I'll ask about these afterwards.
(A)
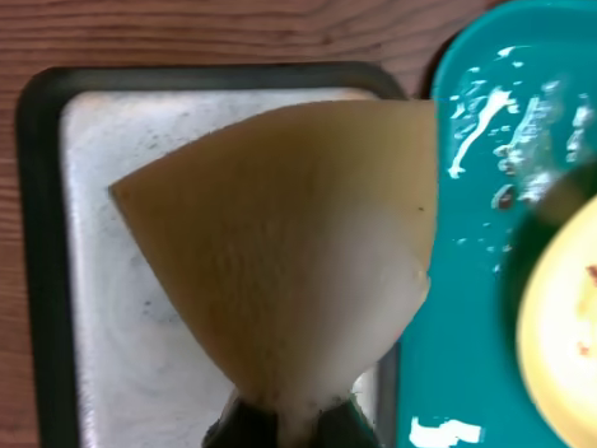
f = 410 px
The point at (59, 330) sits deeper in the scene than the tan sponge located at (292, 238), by 150 millimetres.
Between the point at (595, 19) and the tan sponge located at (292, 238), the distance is 213 millimetres.
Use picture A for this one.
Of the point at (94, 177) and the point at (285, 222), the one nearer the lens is the point at (285, 222).
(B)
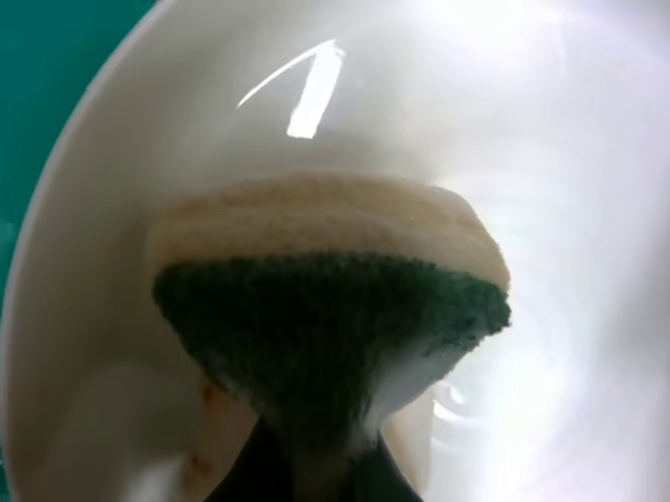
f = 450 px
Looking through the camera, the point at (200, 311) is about 69 millimetres away.
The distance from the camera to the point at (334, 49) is 86 millimetres.
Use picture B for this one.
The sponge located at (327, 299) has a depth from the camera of 68 millimetres.
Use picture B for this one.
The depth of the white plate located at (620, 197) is 103 millimetres.
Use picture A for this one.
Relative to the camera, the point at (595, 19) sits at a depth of 197 millimetres.
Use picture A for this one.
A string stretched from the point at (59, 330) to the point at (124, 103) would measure 129 millimetres.
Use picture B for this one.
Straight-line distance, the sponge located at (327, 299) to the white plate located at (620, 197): 76 millimetres.
